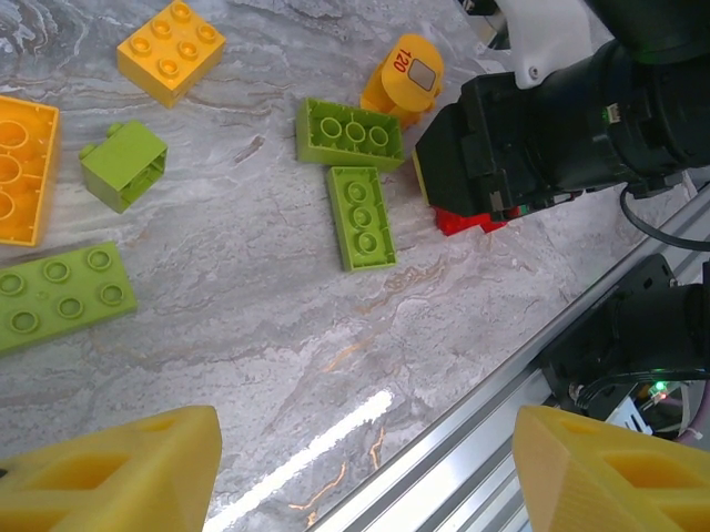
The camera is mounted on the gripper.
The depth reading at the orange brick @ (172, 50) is 0.22m.
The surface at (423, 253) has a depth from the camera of 0.29m.
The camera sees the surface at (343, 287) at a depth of 0.26m.
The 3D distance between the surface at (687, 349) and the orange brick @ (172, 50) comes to 0.37m.
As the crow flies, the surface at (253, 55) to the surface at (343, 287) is 0.15m.
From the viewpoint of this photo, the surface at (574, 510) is 0.07m away.
